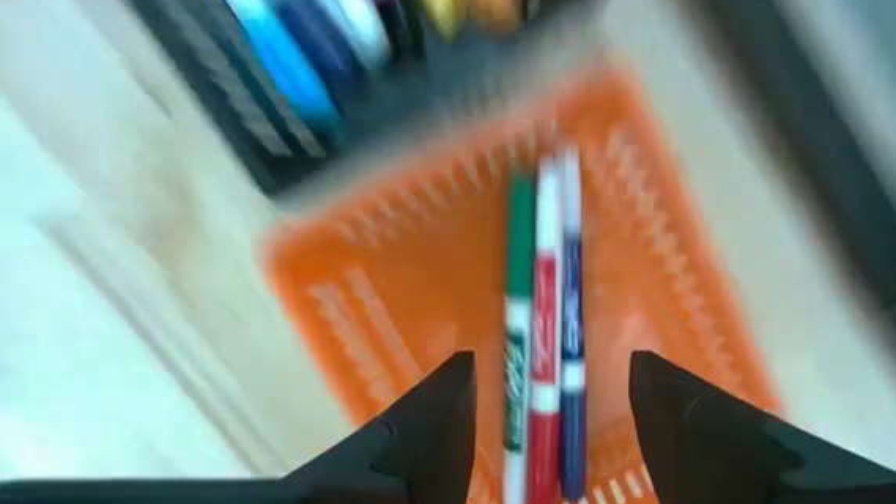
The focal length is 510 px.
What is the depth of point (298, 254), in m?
0.19
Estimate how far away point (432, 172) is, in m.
0.19
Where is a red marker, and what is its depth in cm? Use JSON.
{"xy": [545, 392], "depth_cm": 18.7}
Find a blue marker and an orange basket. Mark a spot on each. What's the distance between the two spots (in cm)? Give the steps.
Blue marker: pixel (573, 363), depth ≈ 19.1 cm
Orange basket: pixel (388, 268), depth ≈ 19.5 cm
Gap across the image ≈ 7.8 cm
Depth gap = 19.5 − 19.1 = 0.4 cm
Straight-line distance = √(gap across the image² + depth gap²) = √(7.8² + 0.4²) = 7.8 cm
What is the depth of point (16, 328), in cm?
19.6
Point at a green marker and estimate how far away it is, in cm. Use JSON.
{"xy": [522, 188], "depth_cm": 18.7}
